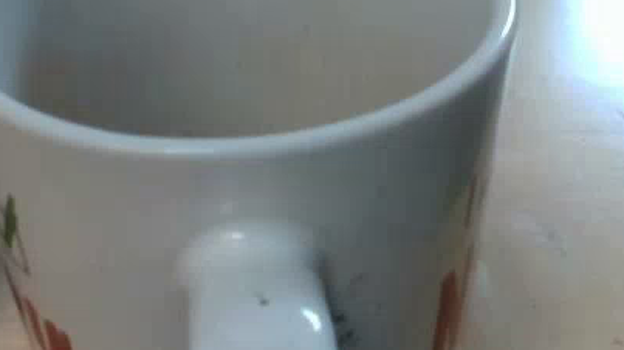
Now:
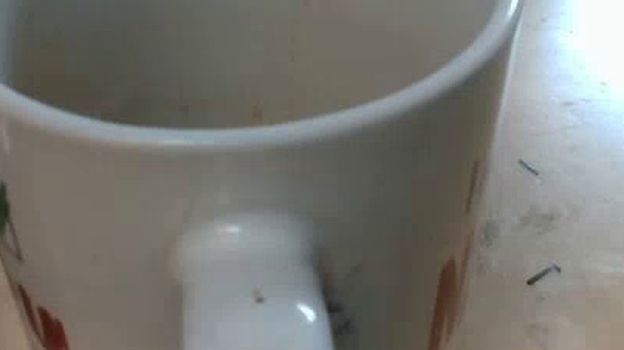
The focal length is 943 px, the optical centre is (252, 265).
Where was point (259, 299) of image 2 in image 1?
moved
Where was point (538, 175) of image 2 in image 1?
hidden
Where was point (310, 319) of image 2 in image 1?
moved
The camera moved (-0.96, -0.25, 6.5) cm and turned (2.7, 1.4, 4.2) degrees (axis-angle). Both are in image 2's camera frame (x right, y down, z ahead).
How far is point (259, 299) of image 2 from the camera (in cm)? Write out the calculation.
In image 1: it moved, so can't triangulate
Depth by eye ≈ 10.5 cm
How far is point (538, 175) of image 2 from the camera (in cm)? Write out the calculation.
In image 1: hidden, so can't triangulate
Depth by eye ≈ 24.4 cm
